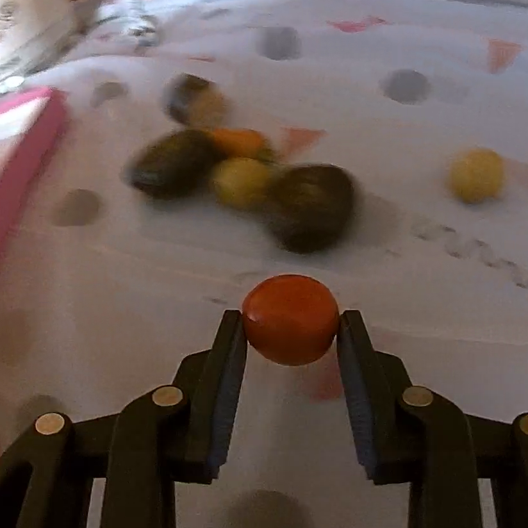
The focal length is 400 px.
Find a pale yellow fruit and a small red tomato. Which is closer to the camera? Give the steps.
Pale yellow fruit: pixel (240, 182), depth ≈ 17.8 cm
Small red tomato: pixel (291, 328), depth ≈ 10.9 cm
Comparison: 10.9 < 17.8
Closer to the camera: small red tomato
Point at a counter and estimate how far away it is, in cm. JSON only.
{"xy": [428, 77], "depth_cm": 24.1}
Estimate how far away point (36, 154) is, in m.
0.23
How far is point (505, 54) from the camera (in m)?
0.23
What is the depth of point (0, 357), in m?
0.15
